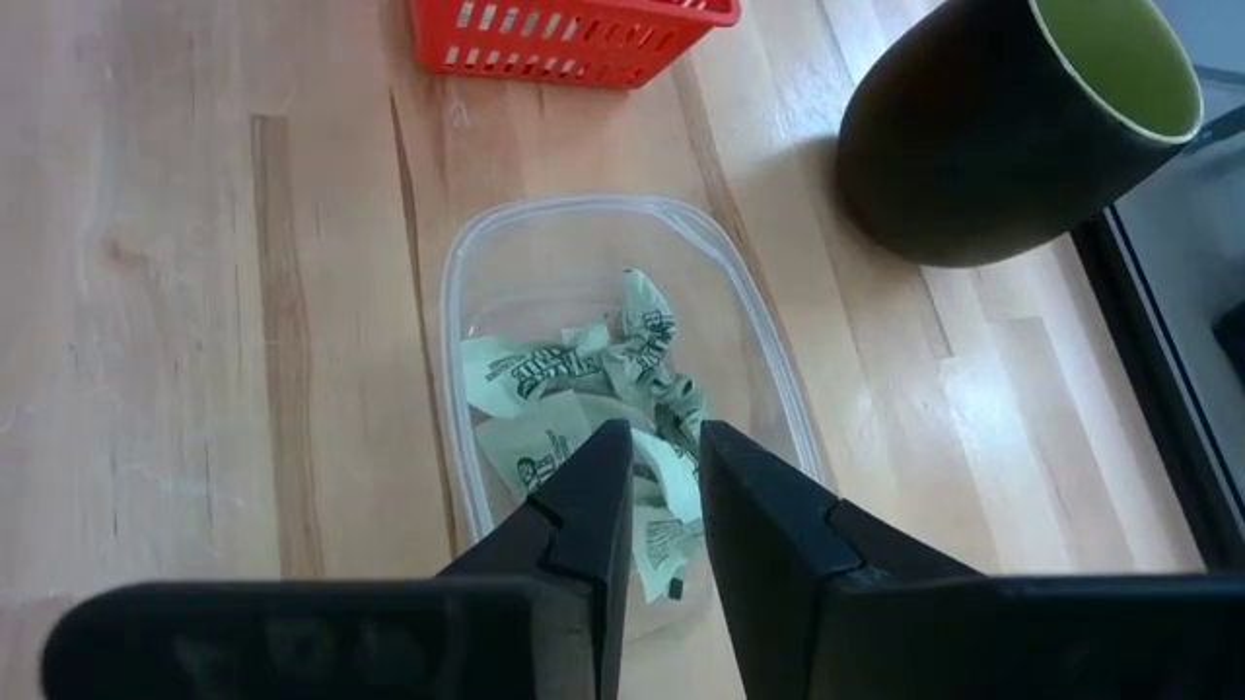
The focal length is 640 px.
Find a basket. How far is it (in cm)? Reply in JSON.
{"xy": [576, 41], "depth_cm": 21.9}
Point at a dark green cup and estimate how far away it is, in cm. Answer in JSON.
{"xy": [1026, 105], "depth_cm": 20.5}
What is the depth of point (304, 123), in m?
0.20
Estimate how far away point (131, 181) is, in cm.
18.0
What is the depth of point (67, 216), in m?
0.17
